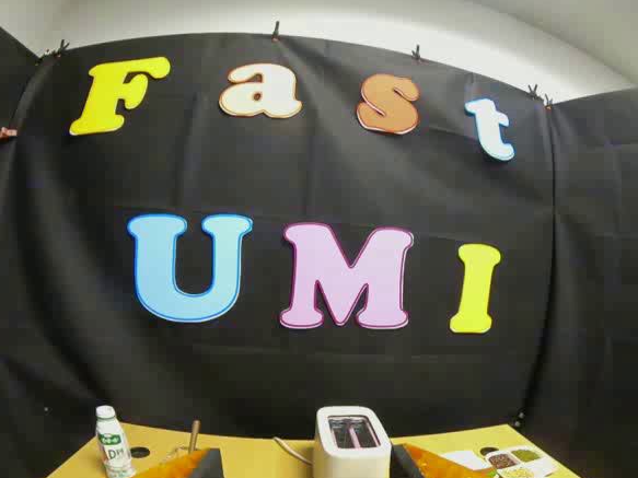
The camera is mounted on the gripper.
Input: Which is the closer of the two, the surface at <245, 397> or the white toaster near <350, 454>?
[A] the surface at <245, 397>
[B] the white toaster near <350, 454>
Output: [B] the white toaster near <350, 454>
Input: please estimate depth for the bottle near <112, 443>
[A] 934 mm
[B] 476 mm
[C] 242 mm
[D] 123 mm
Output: [B] 476 mm
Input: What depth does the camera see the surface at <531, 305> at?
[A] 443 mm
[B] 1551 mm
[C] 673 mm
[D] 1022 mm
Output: [D] 1022 mm
